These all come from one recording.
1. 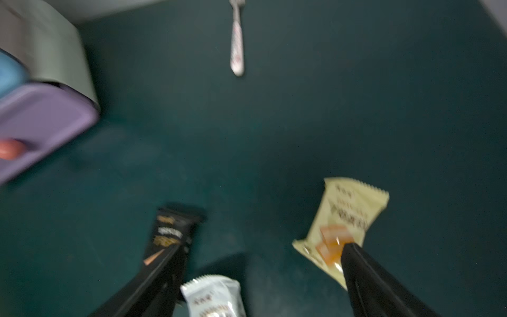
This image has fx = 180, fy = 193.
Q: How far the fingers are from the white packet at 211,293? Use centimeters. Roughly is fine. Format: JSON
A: {"value_cm": 10}
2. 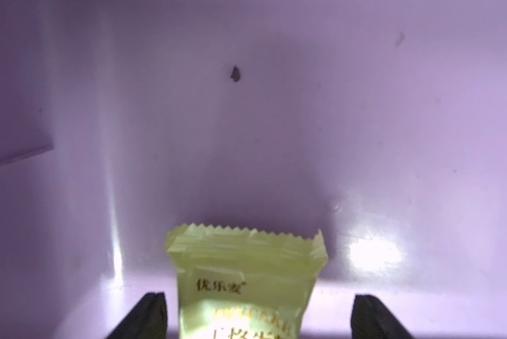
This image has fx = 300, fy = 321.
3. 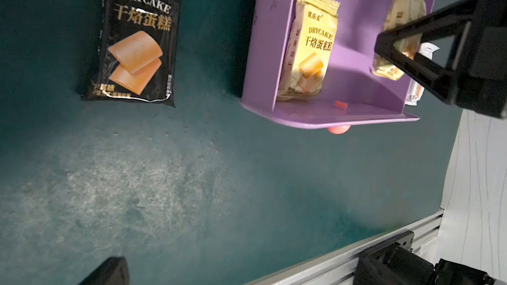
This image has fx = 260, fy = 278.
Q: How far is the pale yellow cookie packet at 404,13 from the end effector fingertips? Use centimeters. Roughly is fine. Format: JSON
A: {"value_cm": 23}
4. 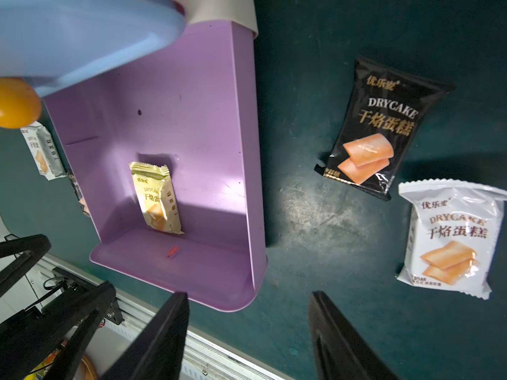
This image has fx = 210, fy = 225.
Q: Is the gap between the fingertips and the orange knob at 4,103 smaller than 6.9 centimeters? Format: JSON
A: {"value": false}
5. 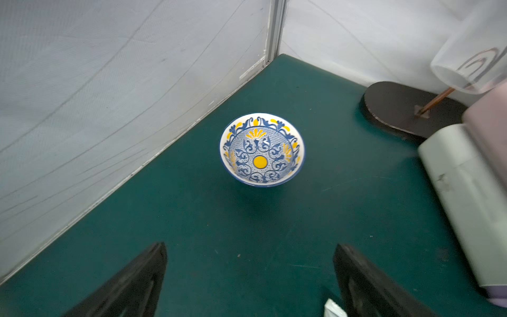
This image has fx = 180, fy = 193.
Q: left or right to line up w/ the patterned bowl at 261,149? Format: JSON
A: {"value": "right"}
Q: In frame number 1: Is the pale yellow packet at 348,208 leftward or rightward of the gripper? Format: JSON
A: {"value": "right"}
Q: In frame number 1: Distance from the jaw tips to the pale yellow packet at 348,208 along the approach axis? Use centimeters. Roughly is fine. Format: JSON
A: {"value_cm": 7}
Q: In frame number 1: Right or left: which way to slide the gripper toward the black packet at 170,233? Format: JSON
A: {"value": "left"}
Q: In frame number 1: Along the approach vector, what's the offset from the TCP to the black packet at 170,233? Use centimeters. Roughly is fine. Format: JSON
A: {"value_cm": 7}
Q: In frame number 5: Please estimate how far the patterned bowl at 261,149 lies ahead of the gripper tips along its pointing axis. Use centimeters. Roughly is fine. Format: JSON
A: {"value_cm": 21}
